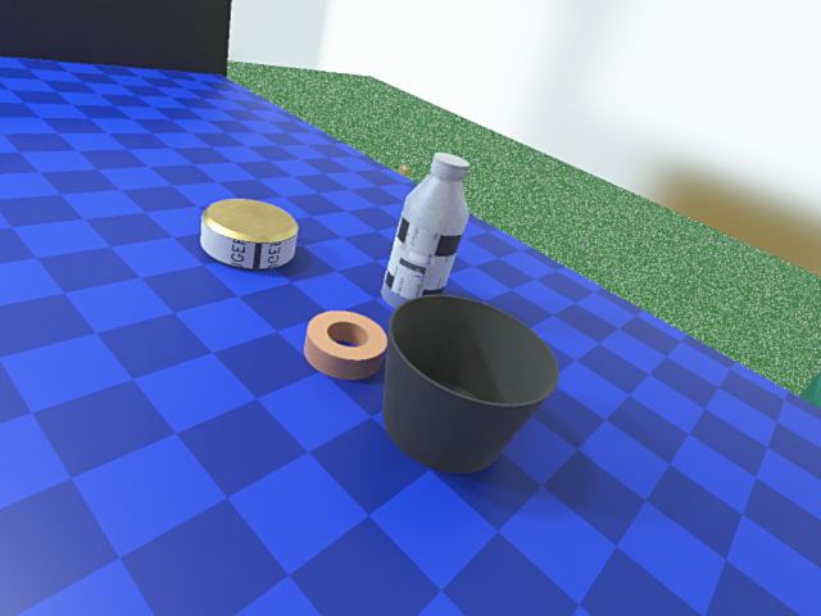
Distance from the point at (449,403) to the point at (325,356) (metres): 0.118
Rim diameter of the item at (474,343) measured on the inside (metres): 0.108
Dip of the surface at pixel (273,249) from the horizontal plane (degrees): 90
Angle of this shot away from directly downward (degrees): 59
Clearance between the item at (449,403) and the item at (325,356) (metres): 0.018
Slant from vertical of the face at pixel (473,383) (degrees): 10
